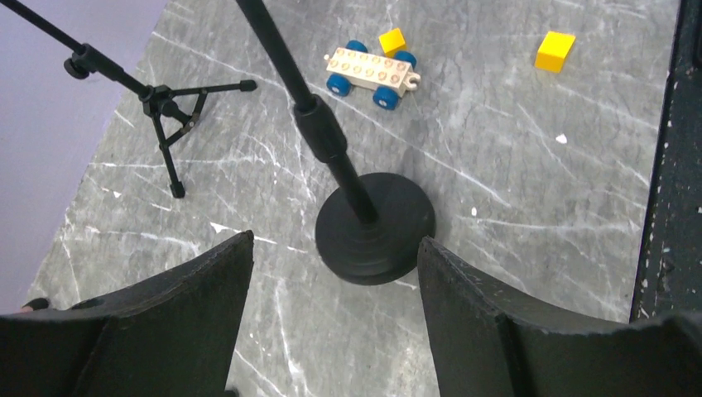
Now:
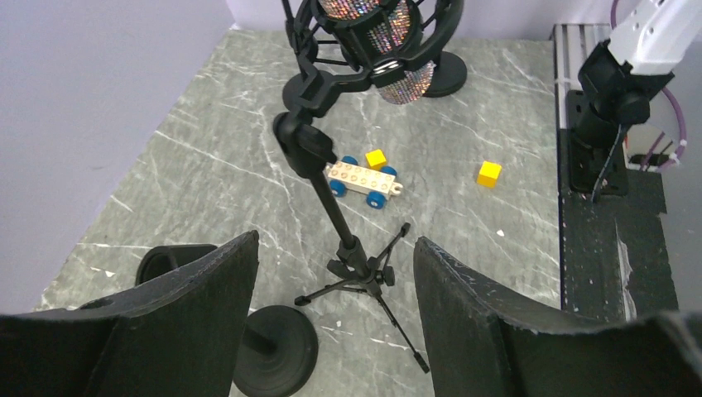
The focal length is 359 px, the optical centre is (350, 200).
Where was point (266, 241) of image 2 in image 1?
[262, 156]
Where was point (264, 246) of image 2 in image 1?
[261, 162]
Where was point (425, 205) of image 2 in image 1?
[457, 103]
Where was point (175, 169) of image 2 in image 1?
[172, 76]
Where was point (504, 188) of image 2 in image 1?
[577, 72]
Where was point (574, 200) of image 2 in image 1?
[695, 83]
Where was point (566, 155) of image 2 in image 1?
[699, 8]
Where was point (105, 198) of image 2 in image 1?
[109, 113]
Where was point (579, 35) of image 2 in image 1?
out of view
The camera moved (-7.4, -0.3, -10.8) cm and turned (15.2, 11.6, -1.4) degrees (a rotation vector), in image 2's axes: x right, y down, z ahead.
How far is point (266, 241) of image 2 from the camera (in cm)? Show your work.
Match in image 1: (262, 156)
Lens distortion: small
With the camera's turn undone = (262, 156) rotated by (-15.2, -11.6, 1.4) degrees = (179, 249)
Shift in x = 179 − 266 = -87 px
Pixels from centre = 179 − 350 = -171 px
Depth = (focal length × move right − pixels from centre × move ahead) / shift = (359 × (-7.4) − (-171) × (-10.8)) / (-87) = (-2656.6 − 1846.8) / (-87) = -4503.4 / (-87) = 51.8 cm
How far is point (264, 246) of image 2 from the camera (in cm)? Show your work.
Match in image 1: (261, 162)
Lens distortion: small
With the camera's turn undone = (261, 162) rotated by (-15.2, -11.6, 1.4) degrees = (177, 256)
Shift in x = 177 − 264 = -87 px
Pixels from centre = 177 − 350 = -173 px
Depth = (focal length × move right − pixels from centre × move ahead) / shift = (359 × (-7.4) − (-173) × (-10.8)) / (-87) = (-2656.6 − 1868.4) / (-87) = -4525 / (-87) = 52.0 cm
